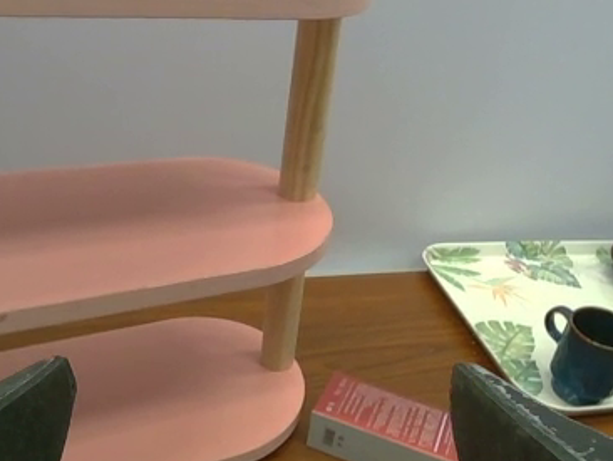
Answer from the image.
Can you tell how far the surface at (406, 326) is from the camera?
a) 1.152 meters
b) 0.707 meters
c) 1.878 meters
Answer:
b
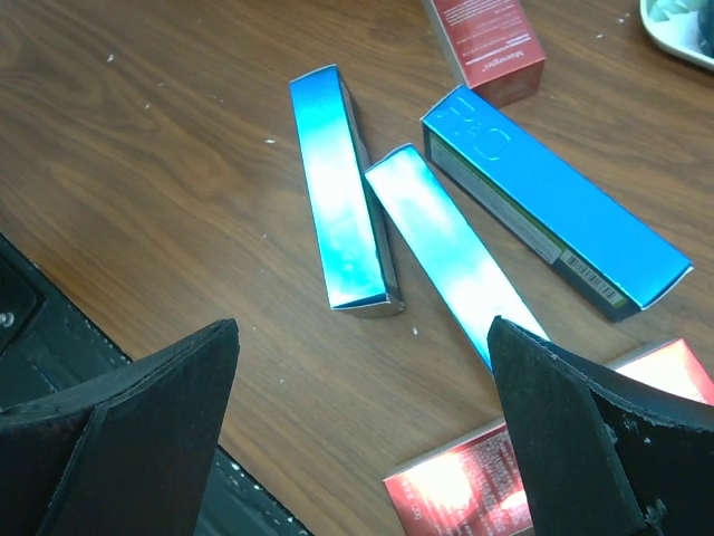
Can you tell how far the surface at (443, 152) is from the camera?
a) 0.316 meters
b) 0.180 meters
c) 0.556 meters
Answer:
a
